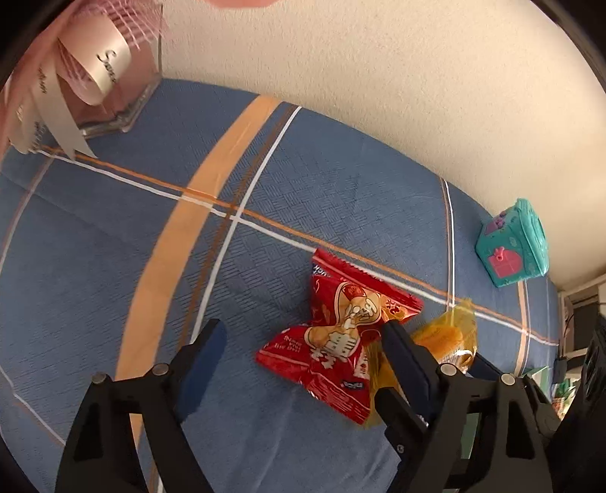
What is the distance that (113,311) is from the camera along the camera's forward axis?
0.107 m

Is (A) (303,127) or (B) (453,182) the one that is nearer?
(A) (303,127)

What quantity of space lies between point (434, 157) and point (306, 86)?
190 mm

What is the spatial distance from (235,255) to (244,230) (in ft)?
0.059

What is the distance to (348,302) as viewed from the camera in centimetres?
11.2

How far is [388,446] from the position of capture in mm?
127

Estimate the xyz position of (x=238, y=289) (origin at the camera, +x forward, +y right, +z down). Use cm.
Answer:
(13.6, -3.8, 1.7)

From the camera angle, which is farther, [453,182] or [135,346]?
[453,182]

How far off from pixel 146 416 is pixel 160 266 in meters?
0.099

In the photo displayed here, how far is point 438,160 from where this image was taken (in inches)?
10.09

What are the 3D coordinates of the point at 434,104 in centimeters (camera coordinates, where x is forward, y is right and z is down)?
(19.3, 15.5, -18.2)

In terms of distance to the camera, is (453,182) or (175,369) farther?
(453,182)

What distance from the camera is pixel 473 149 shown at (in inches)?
8.66

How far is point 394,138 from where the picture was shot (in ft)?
0.824

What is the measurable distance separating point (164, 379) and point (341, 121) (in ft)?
0.980

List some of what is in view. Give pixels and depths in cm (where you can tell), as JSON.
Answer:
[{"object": "red snack packet", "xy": [341, 341], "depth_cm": 10.4}, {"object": "bouquet ribbon", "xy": [102, 68]}]

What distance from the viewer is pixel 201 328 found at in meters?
0.122

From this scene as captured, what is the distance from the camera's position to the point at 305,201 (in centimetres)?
16.9
